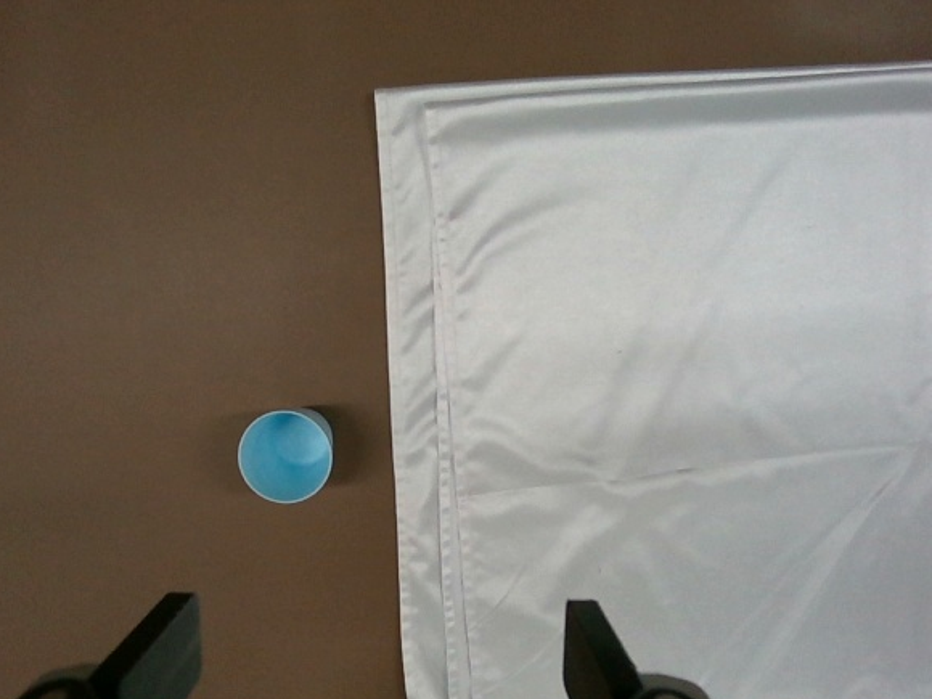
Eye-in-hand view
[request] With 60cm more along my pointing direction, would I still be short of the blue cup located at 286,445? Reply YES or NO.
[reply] NO
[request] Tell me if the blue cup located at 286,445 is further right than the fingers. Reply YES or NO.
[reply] NO
